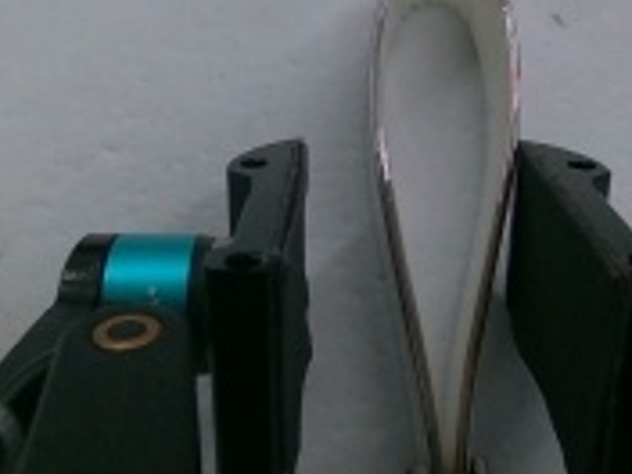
1. Compute the norm of the vector from the looped silver strip seen at (447, 206) to the spot at pixel (608, 267).
A: 2.3 cm B: 4.6 cm
B
2. What depth does the camera see the spot at pixel (608, 267) at?
A: 7.2 cm B: 3.4 cm
A
3. Is the spot at pixel (375, 432) less than 8 cm away from where the picture was taken?
A: No B: Yes
A
4. Tell me how far into the scene the looped silver strip seen at (447, 206) sits, measured from the camera.
A: 6.4 cm B: 3.5 cm C: 11.6 cm D: 21.1 cm
C
